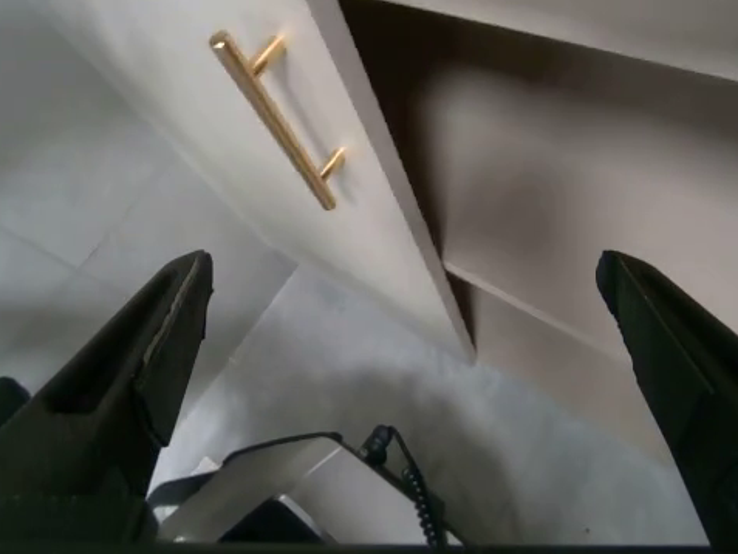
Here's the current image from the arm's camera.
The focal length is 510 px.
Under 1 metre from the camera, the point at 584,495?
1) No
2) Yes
2) Yes
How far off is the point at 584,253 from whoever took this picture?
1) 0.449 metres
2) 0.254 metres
1) 0.449 metres
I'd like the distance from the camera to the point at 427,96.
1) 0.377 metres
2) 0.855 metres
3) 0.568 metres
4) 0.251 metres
3) 0.568 metres
